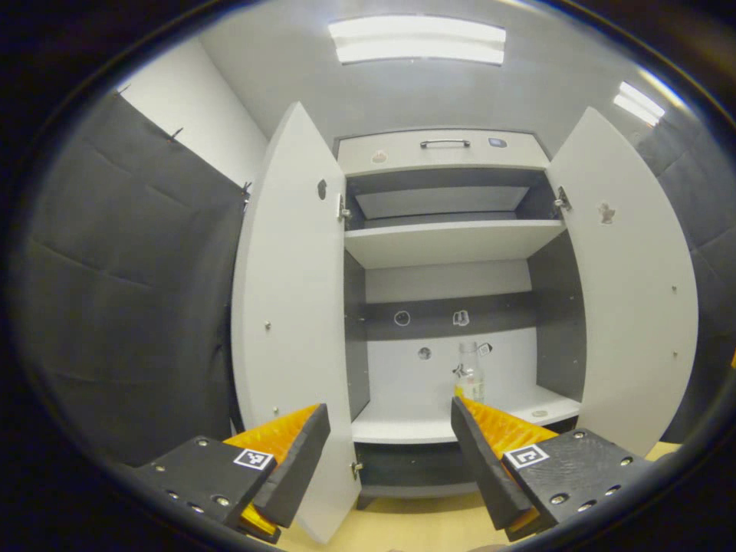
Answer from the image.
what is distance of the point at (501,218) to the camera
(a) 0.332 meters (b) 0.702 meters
b
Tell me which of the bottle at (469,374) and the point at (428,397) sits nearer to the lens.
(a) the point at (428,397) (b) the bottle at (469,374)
b
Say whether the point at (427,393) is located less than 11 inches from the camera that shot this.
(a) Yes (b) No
b
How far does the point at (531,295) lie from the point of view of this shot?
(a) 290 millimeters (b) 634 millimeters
b
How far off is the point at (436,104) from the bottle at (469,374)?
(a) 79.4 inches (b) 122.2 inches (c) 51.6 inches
a
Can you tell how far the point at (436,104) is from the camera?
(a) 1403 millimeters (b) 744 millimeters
a
